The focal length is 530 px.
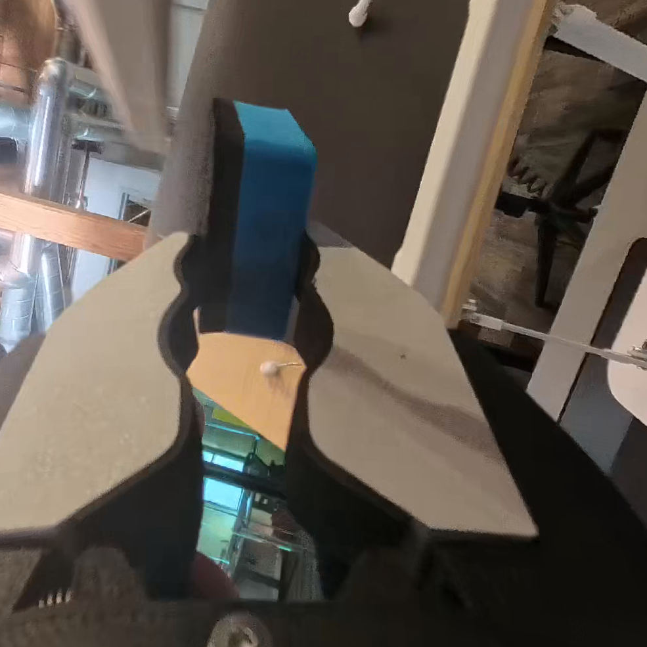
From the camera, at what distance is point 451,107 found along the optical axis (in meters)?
0.22

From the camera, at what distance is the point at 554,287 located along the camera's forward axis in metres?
2.12

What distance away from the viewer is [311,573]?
483.0 centimetres

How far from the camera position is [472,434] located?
80 mm

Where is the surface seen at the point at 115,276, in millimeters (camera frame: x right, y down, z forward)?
(-43, -10, 101)

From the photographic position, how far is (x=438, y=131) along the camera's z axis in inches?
8.79

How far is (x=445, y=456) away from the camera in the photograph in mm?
76

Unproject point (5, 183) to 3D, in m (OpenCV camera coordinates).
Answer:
(-2.043, -0.904, 3.038)

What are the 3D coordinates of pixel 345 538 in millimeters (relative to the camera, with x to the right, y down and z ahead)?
(2, 28, 74)

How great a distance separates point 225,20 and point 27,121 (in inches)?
117.03

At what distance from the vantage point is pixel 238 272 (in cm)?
11.7

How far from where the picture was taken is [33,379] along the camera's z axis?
0.254 ft

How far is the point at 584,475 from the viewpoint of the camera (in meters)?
0.08
